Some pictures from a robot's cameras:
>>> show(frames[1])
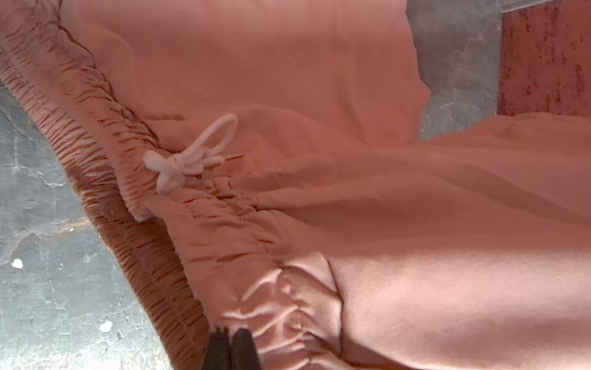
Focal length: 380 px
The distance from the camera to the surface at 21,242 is 239 mm.
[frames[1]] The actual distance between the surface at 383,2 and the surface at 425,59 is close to 137 mm.
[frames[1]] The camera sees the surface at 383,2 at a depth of 517 mm.
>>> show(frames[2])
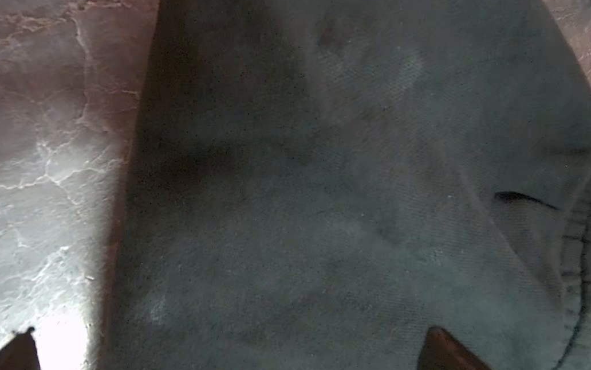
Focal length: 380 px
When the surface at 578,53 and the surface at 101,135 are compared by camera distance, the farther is the surface at 578,53.
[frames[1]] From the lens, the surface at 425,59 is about 619 mm away.
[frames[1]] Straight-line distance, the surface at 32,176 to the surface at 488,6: 845 mm.
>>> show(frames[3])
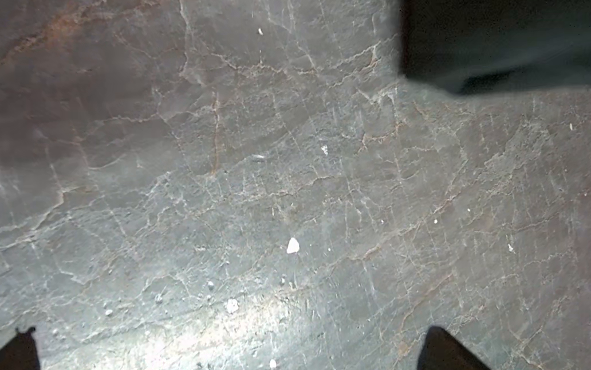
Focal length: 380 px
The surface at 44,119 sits 160 mm from the camera.
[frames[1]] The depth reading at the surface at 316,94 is 422 mm.
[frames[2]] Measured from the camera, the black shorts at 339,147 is 135 mm away.
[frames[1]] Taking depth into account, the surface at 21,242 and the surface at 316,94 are 303 mm apart.
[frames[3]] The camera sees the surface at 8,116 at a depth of 151 mm.
